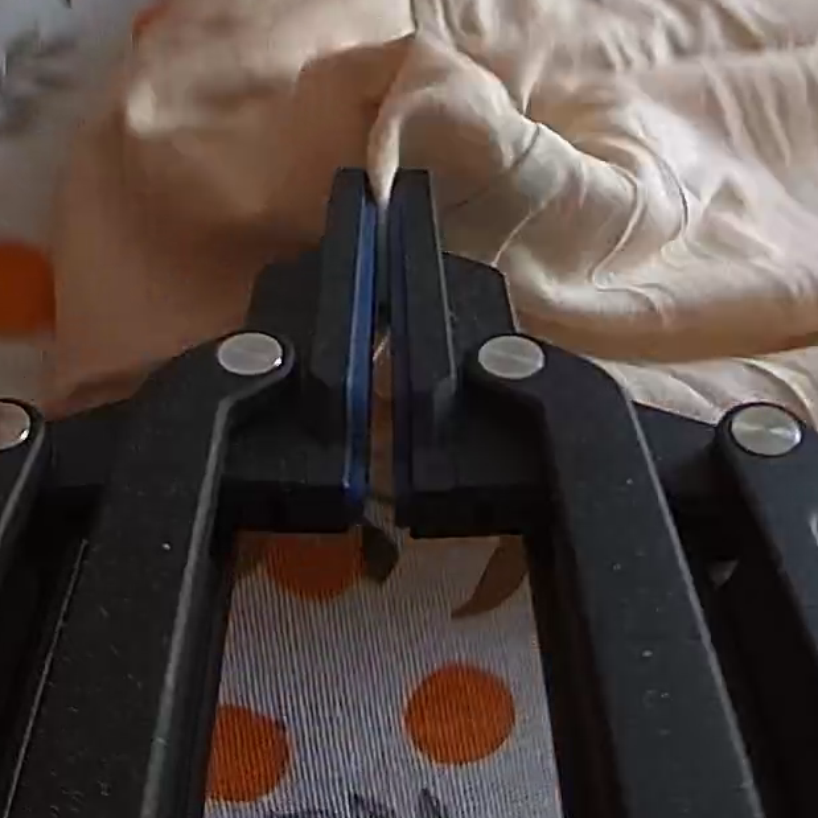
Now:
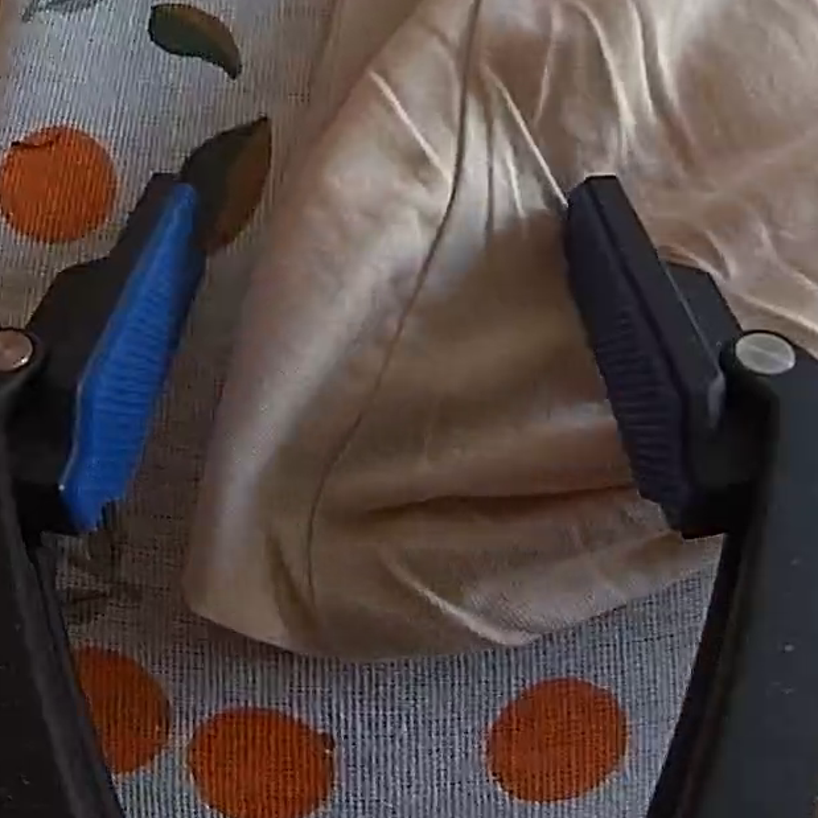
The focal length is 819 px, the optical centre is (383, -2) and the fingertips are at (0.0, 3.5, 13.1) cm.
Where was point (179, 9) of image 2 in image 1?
[101, 138]
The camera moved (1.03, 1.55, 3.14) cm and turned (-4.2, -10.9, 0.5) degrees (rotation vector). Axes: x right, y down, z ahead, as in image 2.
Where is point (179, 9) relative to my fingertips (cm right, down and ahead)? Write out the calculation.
Same point in image 1: (101, 138)
Lens distortion: too large to triangulate
Estimated depth ≈ 15.0 cm
Right of the camera = (x - centre x) × depth / focal length = (179 - 383) × 15.0 / 819 = -3.7 cm
Down from the camera = (y - centre y) × depth / focal length = (9 - (-2)) × 15.0 / 819 = 0.2 cm
From the fingertips = (right, down, depth) - fingertips = (-3.7, 0.2, 15.0) - (0.0, 3.5, 13.1) = (-3.7, -3.3, 1.9) cm
Would closing now pinch that exact spot? no
